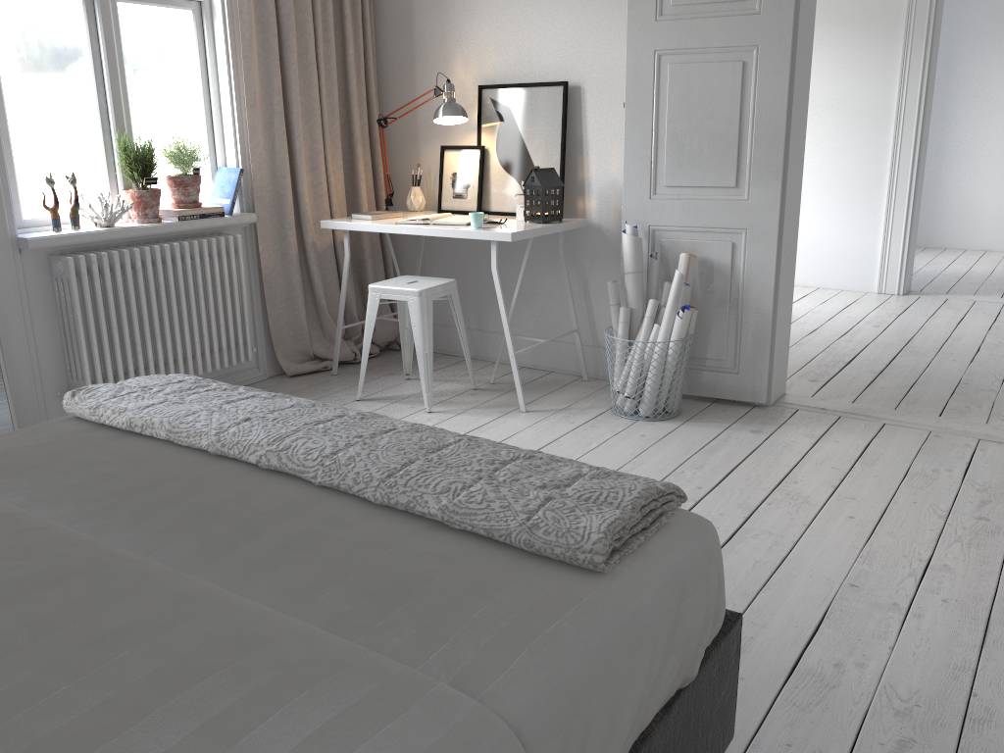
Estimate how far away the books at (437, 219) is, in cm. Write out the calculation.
Edges: (398, 220), (488, 222)
True size ≈ 41.5 cm
Size in pixels = √((488 - 398)² + (222 - 220)²) = 90 px
Focal length ≈ 870 px
Depth = focal length × true size / size in pixels = 870 × 41.5 / 90 = 401.2 cm
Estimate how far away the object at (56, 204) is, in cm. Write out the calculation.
Edges: (49, 175), (56, 232)
True size ≈ 22.3 cm
Size in pixels = √((56 - 49)² + (232 - 175)²) = 57 px
Depth = focal length × true size / size in pixels = 870 × 22.3 / 57 = 340.4 cm
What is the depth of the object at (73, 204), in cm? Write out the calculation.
Edges: (72, 172), (75, 229)
True size ≈ 22.7 cm
Size in pixels = √((75 - 72)² + (229 - 172)²) = 57 px
Depth = focal length × true size / size in pixels = 870 × 22.7 / 57 = 346.5 cm
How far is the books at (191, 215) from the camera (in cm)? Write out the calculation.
Edges: (159, 215), (224, 213)
True size ≈ 28.8 cm
Size in pixels = √((224 - 159)² + (215 - 213)²) = 65 px
Depth = focal length × true size / size in pixels = 870 × 28.8 / 65 = 385.5 cm
